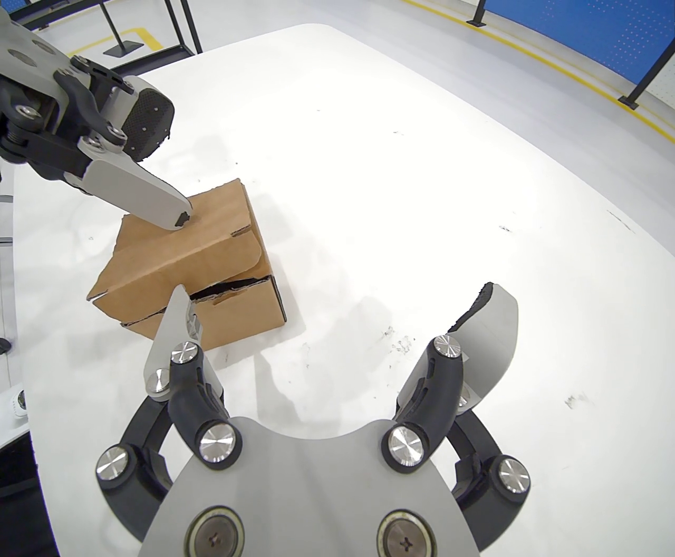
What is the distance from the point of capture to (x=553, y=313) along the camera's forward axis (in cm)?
20.7

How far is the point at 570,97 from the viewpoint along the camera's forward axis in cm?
145.6

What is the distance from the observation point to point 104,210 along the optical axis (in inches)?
10.90

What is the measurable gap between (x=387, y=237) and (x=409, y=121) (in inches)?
7.73

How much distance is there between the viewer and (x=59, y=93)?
4.18 inches

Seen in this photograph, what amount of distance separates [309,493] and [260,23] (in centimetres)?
293.9

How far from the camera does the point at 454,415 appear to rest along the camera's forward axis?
0.064m

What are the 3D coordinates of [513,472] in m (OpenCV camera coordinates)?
(0.054, 0.054, 0.066)

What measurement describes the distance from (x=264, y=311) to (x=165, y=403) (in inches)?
3.85

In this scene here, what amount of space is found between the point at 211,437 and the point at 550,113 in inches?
85.93

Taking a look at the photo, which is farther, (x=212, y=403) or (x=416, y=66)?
(x=416, y=66)

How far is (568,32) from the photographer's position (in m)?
1.542

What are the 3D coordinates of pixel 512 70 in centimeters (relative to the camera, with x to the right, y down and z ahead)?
(134.1, -144.8, 159.7)

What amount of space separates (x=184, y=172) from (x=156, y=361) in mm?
280

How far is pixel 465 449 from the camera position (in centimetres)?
8.0

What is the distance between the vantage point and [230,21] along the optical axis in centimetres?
202.3

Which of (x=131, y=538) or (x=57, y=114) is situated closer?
(x=57, y=114)

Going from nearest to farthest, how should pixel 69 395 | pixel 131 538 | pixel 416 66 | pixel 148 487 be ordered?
1. pixel 148 487
2. pixel 131 538
3. pixel 69 395
4. pixel 416 66

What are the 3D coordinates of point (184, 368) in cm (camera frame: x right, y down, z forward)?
(-4.4, 2.9, 8.2)

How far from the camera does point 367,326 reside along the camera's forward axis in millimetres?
209

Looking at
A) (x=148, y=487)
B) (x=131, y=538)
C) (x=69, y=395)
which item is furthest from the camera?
(x=69, y=395)

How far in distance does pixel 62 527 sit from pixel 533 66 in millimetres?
2849

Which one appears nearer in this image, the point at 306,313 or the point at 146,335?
the point at 146,335
